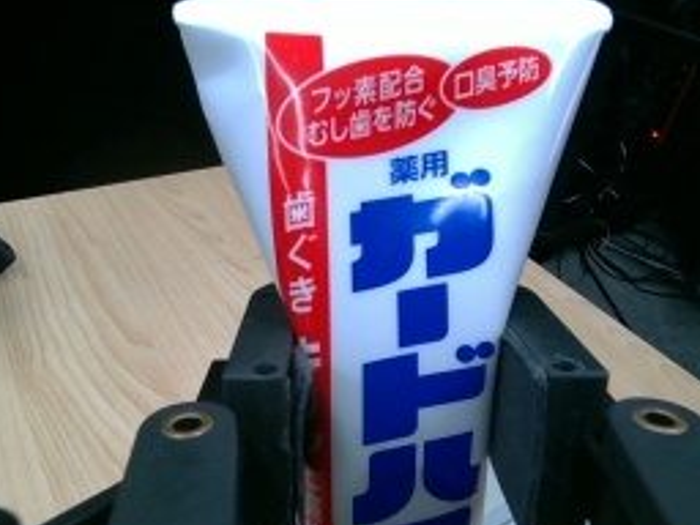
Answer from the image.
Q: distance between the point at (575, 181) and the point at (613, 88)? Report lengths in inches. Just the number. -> 11.2
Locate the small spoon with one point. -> Small spoon not visible.
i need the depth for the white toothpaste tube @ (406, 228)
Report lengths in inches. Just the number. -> 3.0
